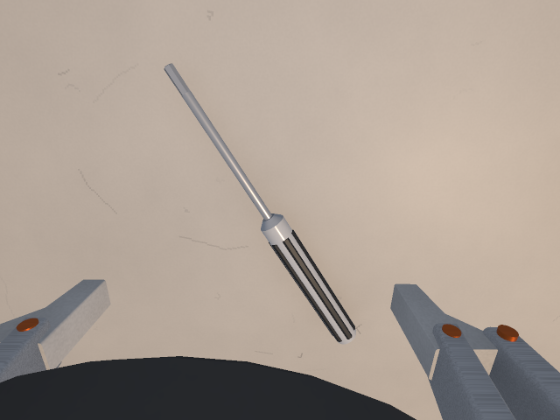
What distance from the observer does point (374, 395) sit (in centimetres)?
16.5

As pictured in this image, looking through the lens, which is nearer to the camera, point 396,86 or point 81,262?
point 396,86

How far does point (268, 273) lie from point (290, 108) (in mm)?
73

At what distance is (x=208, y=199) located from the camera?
120 mm

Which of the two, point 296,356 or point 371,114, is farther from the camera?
point 296,356

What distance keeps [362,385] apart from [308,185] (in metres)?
0.12

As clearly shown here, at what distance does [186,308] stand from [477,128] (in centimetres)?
14.8

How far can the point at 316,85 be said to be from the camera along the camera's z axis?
0.10 metres

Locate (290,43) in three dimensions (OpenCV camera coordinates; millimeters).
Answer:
(4, -57, 99)

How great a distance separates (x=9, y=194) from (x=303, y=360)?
15.5cm

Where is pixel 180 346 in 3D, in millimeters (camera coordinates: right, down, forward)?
(-52, 71, 150)

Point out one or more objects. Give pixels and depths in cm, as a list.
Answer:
- screwdriver (278, 233): 11.4 cm

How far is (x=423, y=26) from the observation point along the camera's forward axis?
0.10m

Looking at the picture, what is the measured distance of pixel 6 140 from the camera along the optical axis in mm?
111

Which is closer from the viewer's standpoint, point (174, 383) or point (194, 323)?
point (174, 383)

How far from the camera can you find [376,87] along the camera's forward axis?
104 mm

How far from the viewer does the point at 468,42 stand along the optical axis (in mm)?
99

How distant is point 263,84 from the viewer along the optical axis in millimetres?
104
